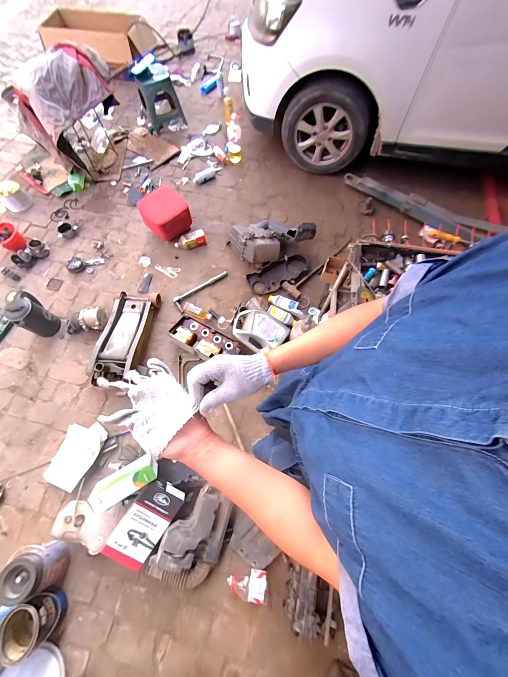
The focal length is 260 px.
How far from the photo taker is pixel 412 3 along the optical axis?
1156 mm

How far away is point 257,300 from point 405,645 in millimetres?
1525

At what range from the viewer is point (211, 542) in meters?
1.167

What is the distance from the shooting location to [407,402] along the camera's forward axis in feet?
0.746

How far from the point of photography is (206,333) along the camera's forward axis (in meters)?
1.518

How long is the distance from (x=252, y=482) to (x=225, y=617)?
1.281 metres

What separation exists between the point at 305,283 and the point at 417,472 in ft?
5.063

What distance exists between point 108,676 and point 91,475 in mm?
748

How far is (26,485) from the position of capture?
51.59 inches

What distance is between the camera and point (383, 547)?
203mm

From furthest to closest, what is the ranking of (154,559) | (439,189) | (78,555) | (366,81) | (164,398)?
(439,189)
(366,81)
(78,555)
(154,559)
(164,398)

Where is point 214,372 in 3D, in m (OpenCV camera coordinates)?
(-0.058, 0.049, 0.389)

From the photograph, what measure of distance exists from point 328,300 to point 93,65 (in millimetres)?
2286

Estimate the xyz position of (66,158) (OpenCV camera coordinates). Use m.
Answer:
(-1.265, -1.216, 1.758)

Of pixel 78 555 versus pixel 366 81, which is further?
pixel 366 81

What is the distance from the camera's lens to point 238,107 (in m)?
2.087

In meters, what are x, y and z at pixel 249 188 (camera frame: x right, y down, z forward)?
(-0.032, -1.065, 1.820)

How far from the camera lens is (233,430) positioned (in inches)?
53.92

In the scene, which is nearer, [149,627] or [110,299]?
[149,627]

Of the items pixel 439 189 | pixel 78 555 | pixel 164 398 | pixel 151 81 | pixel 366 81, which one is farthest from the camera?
pixel 151 81

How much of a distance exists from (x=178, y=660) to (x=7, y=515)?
38.76 inches

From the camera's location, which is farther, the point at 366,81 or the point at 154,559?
the point at 366,81

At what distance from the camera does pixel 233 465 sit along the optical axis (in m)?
0.378
